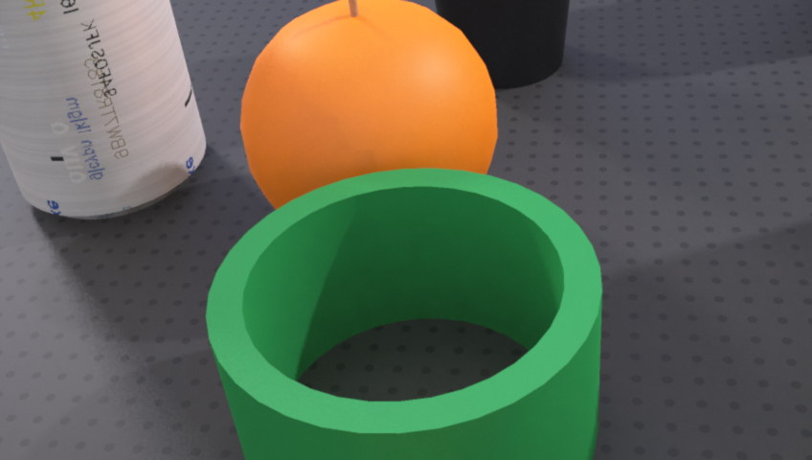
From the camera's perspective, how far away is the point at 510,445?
0.689ft

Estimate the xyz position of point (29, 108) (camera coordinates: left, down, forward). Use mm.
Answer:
(120, -39, 318)

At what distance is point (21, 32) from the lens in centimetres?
30.1

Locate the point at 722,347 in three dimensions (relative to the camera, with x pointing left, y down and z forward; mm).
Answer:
(-87, 32, 275)

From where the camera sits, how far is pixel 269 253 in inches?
9.95

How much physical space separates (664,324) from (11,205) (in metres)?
0.234

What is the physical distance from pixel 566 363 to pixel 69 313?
173mm

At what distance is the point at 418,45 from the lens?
284mm

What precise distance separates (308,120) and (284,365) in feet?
0.222

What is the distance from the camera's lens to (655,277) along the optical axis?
0.983 ft

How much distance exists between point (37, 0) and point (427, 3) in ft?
0.684

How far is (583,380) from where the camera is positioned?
22.2cm

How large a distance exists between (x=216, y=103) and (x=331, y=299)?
0.513 feet

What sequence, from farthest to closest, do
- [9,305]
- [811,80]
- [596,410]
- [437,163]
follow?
[811,80] > [9,305] > [437,163] > [596,410]

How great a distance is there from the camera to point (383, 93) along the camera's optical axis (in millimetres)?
276

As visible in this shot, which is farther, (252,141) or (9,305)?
(9,305)

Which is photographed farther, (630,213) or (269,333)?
(630,213)

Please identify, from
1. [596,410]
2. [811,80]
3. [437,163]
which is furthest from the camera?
[811,80]

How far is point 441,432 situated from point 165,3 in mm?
195

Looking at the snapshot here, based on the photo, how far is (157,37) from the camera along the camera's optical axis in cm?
32.7

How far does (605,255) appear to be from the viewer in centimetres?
31.0

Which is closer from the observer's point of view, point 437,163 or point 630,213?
point 437,163

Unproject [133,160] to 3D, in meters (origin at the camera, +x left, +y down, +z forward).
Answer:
(0.091, -0.023, 0.336)
